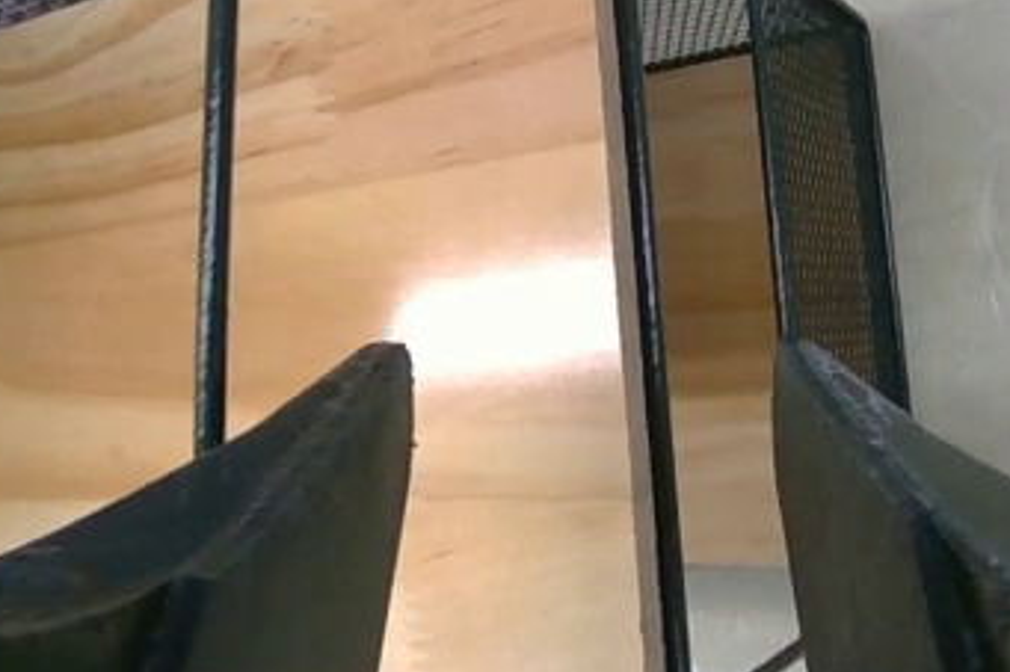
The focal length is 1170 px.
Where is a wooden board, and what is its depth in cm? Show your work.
Location: (706, 149)
Edges: (699, 66), (739, 562)
Size in the image = √((739 - 699)² + (562 - 66)²) = 498 px
Actual size ≈ 15.0 cm
Depth = focal length × actual size / size in the image = 1170 × 15.0 / 498 = 35.2 cm
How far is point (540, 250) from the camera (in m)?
0.204
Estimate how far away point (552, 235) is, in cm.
20.3
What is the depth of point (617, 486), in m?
0.193
